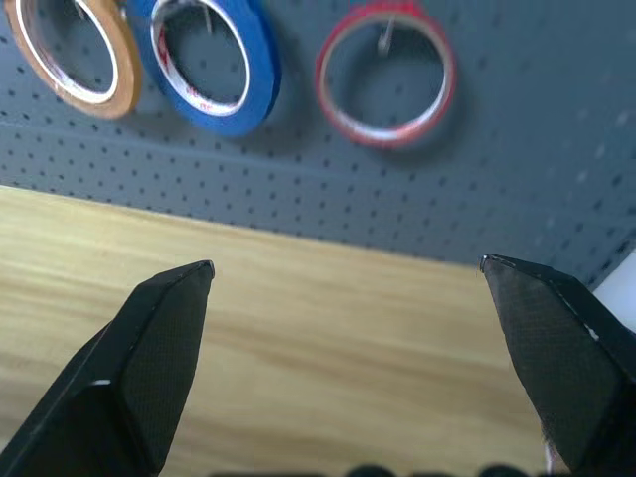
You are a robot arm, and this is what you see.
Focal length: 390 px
**does the point at 333,29 sit closer to the lens than the point at 213,254 does
Yes or no?**
yes

**does the point at 445,280 sit closer to the lens than the point at 268,105 does
Yes or no?**
no

**does the point at 154,174 sit closer to the lens than the point at 445,414 does
Yes or no?**
no

